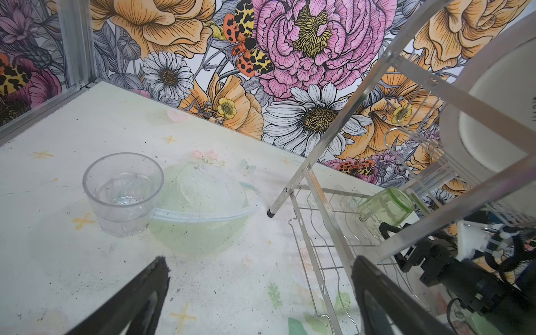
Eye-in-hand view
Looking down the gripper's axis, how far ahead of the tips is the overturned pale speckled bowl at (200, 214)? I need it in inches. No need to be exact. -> 8
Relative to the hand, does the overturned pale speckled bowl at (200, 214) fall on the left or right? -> left
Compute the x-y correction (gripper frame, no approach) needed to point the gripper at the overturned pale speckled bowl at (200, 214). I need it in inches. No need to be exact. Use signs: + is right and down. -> [-4, 6]
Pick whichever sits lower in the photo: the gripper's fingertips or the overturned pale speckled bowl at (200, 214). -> the gripper's fingertips
